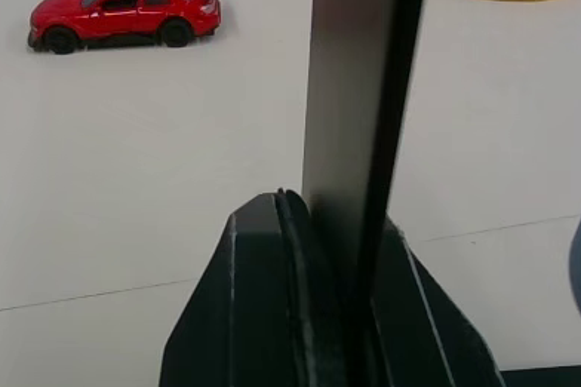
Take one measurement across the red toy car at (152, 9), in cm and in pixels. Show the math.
Actual size ≈ 9.9 cm
Opposite edges: (32, 25), (219, 1)
Size in the image = sqrt((219 - 32)^2 + (25 - 1)^2) = 189 px
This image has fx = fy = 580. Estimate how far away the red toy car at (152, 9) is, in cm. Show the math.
Depth = focal length * actual size / size in the image = 580 * 9.9 / 189 = 30.4 cm
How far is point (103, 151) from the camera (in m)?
0.240
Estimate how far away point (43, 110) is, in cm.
26.5
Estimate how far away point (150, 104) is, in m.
0.266
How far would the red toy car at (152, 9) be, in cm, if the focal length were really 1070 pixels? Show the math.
Depth = focal length * actual size / size in the image = 1070 * 9.9 / 189 = 56.0 cm
